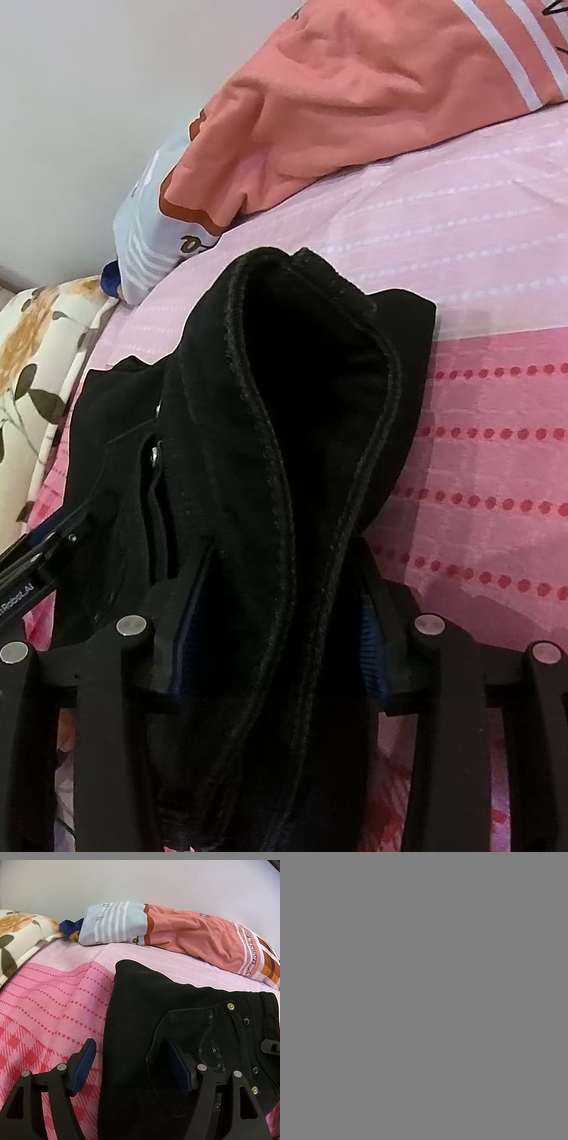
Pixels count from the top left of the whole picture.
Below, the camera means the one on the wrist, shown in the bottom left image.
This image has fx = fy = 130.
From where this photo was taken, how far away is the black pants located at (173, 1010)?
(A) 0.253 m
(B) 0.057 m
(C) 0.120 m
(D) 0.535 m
(C) 0.120 m

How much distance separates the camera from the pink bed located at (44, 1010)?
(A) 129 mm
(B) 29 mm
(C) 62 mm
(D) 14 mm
(A) 129 mm

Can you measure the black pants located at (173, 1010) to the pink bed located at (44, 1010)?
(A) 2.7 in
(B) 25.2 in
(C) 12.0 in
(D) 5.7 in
(D) 5.7 in

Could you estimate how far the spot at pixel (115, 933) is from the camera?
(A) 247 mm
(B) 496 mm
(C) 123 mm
(A) 247 mm

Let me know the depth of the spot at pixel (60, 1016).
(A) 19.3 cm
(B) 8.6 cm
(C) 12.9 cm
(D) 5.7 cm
(C) 12.9 cm

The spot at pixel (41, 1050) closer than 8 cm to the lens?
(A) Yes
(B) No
(B) No

